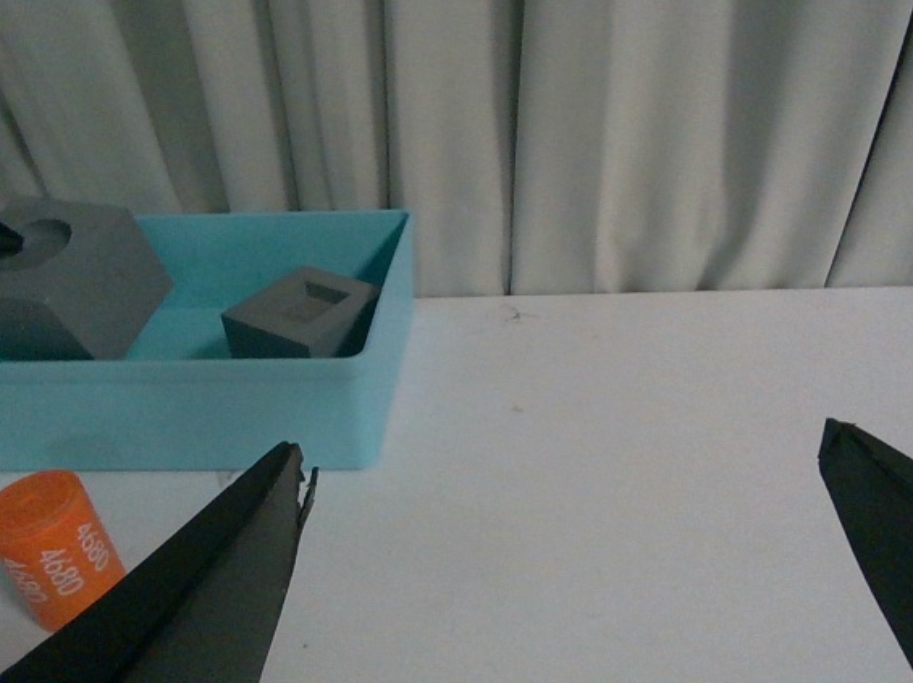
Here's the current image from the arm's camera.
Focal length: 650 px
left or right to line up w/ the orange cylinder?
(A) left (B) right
A
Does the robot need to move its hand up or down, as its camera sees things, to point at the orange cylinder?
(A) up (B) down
B
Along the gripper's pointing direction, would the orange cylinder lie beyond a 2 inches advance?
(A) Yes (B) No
A
